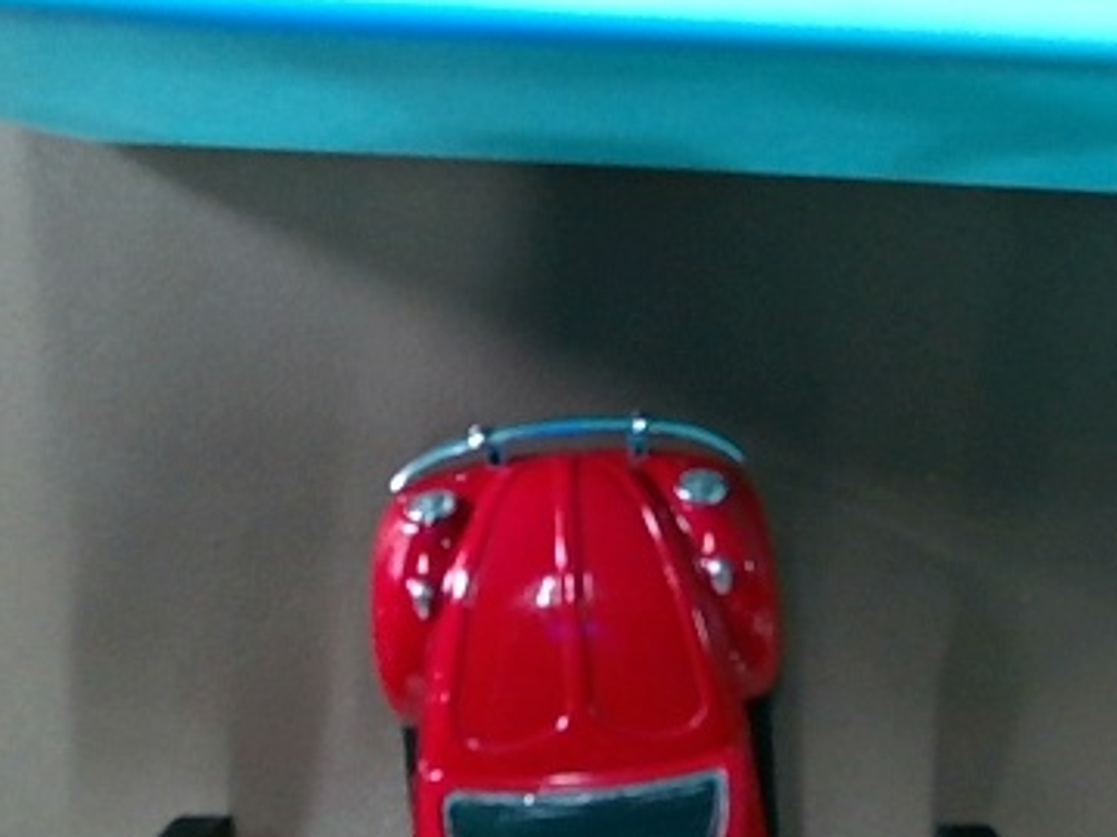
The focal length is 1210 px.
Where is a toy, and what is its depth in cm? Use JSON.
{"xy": [575, 590], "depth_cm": 13.3}
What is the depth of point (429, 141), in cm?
13.1
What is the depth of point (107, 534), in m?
0.152
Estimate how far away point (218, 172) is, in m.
0.151
